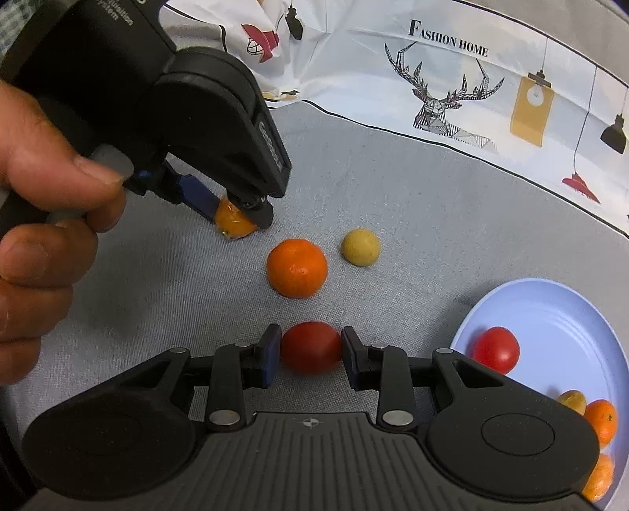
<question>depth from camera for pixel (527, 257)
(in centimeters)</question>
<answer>21 cm</answer>
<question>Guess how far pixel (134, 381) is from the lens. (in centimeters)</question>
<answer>7 cm</answer>
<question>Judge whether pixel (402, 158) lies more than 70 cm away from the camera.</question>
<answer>No</answer>
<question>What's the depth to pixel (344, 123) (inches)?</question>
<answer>13 in</answer>
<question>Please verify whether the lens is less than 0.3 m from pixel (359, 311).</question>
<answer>Yes</answer>
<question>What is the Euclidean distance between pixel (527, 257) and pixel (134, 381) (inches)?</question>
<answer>11 in</answer>
